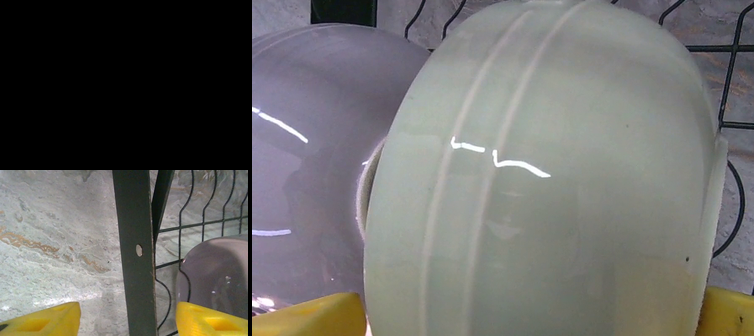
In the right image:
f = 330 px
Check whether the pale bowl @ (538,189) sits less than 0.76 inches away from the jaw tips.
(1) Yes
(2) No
2
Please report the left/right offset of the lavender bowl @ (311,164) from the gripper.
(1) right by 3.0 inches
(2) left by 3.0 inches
2
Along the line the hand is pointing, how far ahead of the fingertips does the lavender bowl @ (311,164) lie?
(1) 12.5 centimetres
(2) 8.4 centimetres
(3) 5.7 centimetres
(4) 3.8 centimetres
4
